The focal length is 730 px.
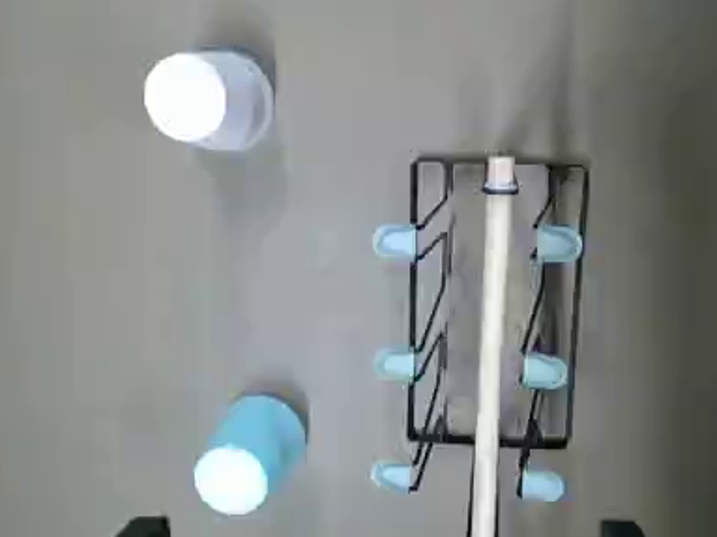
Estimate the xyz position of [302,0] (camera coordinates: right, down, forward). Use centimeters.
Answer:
(-4.1, -20.0, 55.6)

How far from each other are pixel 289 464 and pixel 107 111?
314 mm

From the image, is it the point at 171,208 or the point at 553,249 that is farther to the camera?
the point at 171,208

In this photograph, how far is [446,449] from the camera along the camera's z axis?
600 mm

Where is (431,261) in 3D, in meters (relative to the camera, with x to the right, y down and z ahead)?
(0.059, -0.006, 0.574)

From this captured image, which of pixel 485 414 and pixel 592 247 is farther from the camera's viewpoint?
pixel 592 247

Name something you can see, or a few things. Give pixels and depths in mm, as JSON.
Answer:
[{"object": "light blue cup", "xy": [253, 453], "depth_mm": 535}, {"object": "pinkish-white cup", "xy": [210, 100], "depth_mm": 501}, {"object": "cup holder", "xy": [491, 322], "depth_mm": 393}]

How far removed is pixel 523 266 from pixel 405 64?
0.178m

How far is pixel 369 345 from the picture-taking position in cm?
59.5

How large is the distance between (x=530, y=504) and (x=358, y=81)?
372 millimetres

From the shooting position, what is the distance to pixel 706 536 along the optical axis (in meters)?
0.573

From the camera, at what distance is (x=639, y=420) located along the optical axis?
0.566 meters

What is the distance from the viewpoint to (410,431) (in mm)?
598

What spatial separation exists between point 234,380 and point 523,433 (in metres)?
0.244

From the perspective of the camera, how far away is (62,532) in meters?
0.676

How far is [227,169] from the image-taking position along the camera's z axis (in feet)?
1.933

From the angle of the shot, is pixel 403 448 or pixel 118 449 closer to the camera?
pixel 403 448

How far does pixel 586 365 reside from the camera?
566 millimetres
